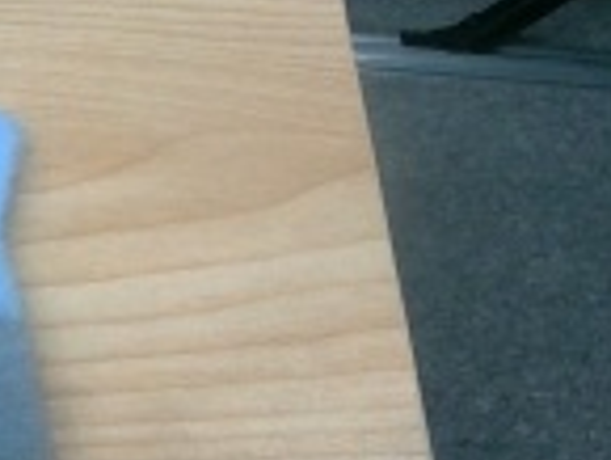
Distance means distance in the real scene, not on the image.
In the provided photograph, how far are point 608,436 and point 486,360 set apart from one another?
128mm

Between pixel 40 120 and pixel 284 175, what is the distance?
5.1cm

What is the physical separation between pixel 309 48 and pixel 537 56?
1140 mm

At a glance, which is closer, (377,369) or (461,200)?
(377,369)

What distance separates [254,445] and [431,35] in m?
1.150

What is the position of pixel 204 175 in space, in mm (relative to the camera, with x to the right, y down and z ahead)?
(-20, -11, 178)

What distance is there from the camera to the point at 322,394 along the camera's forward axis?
0.145 metres

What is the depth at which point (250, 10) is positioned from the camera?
22.2cm

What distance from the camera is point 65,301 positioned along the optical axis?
0.495 feet

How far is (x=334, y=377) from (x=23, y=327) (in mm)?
50

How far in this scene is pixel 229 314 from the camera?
6.07 inches

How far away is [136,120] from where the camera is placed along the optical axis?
18.7 cm

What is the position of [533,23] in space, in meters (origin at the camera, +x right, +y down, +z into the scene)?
(0.299, -0.273, 1.248)

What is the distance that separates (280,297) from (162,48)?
7.6 cm

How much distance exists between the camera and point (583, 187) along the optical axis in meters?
1.103

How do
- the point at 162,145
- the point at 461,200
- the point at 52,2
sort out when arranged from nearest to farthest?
the point at 162,145, the point at 52,2, the point at 461,200

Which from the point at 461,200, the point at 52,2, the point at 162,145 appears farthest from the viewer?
the point at 461,200

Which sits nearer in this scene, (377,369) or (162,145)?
(377,369)

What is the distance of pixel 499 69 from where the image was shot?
4.123 feet

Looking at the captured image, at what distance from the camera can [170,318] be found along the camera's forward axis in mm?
152

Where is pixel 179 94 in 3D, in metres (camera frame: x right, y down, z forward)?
(-0.027, -0.029, 0.195)

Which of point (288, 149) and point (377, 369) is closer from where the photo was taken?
point (377, 369)

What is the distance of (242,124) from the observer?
0.625 ft
